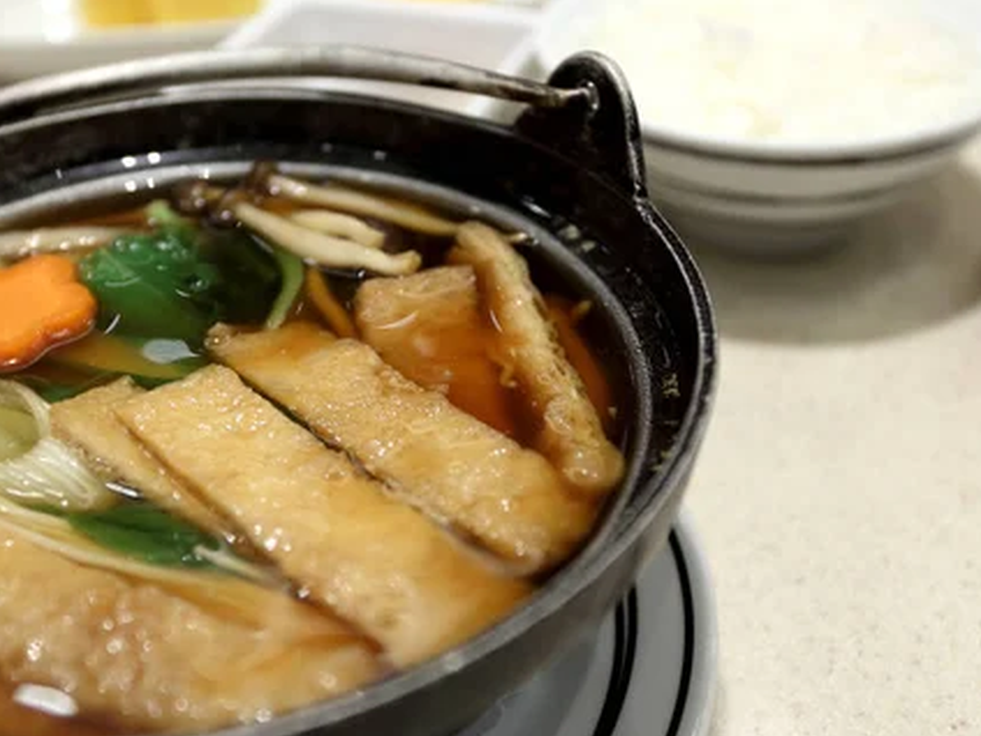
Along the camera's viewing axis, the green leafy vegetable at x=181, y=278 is 339 millimetres out.
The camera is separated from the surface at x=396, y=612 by 262 millimetres.
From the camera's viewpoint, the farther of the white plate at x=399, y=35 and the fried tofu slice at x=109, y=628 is the white plate.
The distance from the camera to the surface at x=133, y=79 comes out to 333 millimetres.
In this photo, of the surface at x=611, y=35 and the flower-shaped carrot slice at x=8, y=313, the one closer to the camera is the flower-shaped carrot slice at x=8, y=313.
